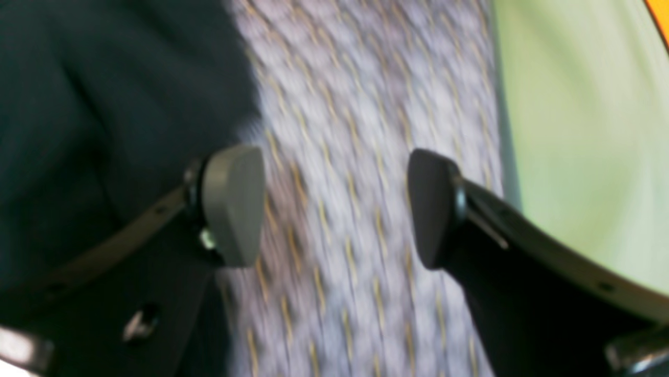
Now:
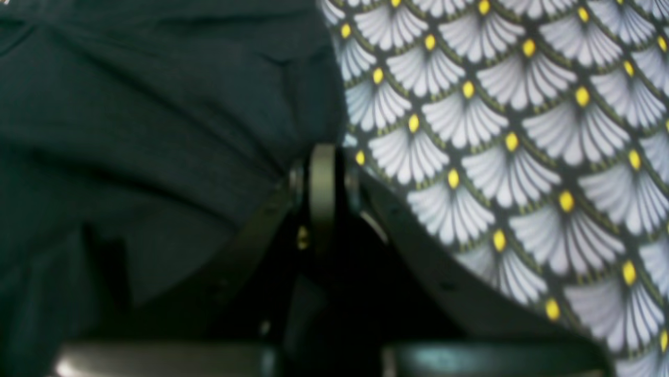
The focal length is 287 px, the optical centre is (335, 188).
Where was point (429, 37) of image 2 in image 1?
out of view
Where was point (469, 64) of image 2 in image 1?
out of view
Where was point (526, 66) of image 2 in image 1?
out of view
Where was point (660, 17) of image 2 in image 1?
out of view
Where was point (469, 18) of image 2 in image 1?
out of view
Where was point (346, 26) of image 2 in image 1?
out of view
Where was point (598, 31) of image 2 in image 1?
out of view
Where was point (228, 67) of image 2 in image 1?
out of view
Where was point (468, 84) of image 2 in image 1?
out of view
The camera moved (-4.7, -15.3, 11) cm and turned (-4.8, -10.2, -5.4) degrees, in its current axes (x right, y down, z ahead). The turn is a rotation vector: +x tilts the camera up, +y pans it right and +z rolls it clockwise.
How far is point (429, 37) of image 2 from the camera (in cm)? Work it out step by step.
Same point in image 1: out of view, so can't triangulate
Estimated depth: about 12.7 cm
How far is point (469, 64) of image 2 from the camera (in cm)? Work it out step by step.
Same point in image 1: out of view, so can't triangulate
Estimated depth: about 12.2 cm
